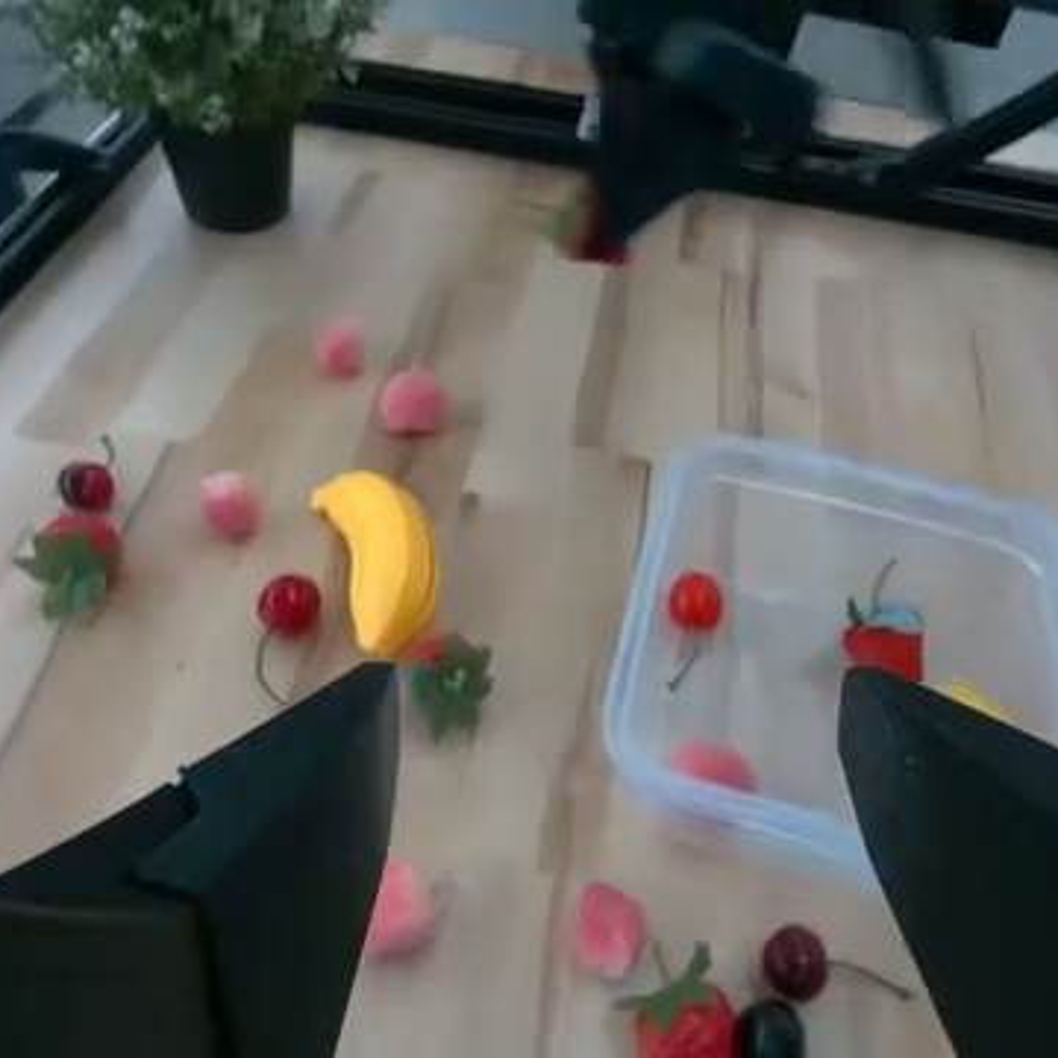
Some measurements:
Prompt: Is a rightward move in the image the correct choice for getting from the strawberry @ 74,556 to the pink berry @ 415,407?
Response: yes

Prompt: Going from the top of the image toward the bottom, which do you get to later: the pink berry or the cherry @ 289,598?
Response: the cherry

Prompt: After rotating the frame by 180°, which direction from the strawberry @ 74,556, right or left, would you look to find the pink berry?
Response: left

